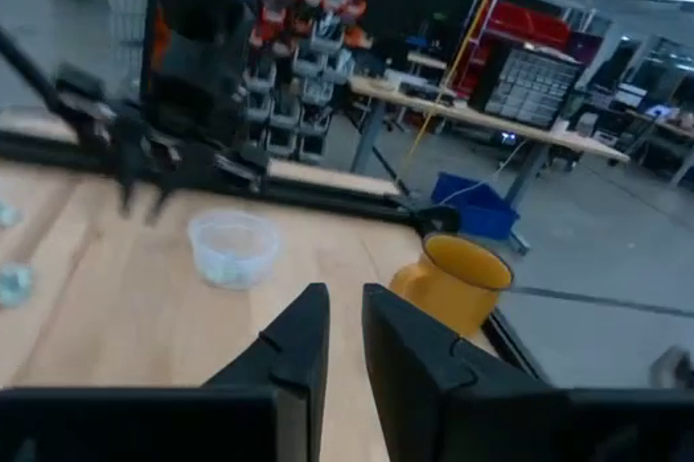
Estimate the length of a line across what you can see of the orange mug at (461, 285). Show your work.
Real size: about 9.9 cm
Edge pixels: (420, 256), (493, 308)
Size in pixels = sqrt((493 - 420)^2 + (308 - 256)^2) = 90 px
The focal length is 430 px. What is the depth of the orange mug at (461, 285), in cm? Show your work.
Depth = focal length * real size / size in pixels = 430 * 9.9 / 90 = 47.3 cm
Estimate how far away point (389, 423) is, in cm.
8.3
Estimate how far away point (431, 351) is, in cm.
6.9
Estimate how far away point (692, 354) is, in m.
1.925
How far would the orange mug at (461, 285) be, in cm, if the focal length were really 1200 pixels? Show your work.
Depth = focal length * real size / size in pixels = 1200 * 9.9 / 90 = 132.0 cm
